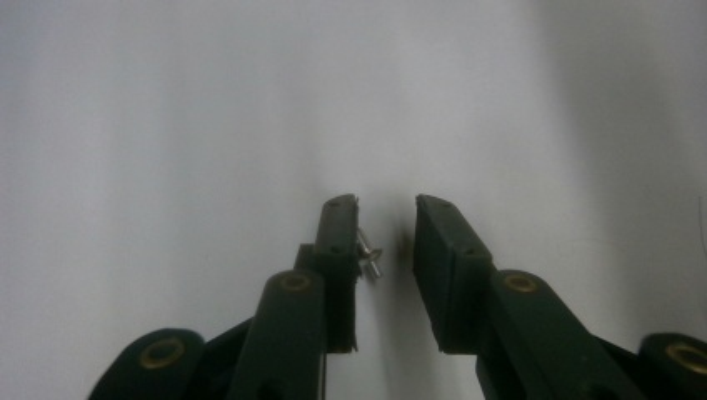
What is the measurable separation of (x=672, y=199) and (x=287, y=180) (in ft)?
0.410

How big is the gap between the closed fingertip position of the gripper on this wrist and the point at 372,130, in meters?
0.031

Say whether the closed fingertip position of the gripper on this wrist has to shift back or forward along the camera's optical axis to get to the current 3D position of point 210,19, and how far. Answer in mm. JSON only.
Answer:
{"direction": "forward", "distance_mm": 19}

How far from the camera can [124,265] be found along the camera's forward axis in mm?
115

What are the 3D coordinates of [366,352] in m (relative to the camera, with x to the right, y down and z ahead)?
(0.004, 0.046, 0.109)

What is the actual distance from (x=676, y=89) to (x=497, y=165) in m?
0.068

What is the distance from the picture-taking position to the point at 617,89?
0.405ft

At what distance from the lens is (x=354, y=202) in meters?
0.091

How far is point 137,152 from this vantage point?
12.2cm

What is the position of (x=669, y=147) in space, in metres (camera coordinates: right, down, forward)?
(0.105, -0.017, 0.119)

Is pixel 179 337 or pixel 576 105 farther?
pixel 576 105

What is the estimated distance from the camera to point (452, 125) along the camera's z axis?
0.122m

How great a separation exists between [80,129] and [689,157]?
0.673ft

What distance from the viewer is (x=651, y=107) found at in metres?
0.122

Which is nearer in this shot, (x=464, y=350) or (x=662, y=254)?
(x=464, y=350)

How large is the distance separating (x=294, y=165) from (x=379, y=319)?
0.184 ft

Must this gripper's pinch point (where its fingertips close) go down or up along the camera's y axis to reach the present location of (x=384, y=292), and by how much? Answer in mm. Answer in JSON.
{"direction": "down", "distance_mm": 22}

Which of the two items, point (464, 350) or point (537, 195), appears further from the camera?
point (537, 195)

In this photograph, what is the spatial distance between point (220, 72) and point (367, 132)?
0.184 ft

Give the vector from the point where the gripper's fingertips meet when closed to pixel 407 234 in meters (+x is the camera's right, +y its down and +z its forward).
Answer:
(0.009, 0.004, 0.003)

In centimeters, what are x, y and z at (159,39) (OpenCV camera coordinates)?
(-7.0, -5.8, 13.0)

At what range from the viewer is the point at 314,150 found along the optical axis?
0.398ft

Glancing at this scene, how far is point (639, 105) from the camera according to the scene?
0.401 ft

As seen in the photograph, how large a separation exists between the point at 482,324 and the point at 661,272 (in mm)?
83

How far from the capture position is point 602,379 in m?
0.047
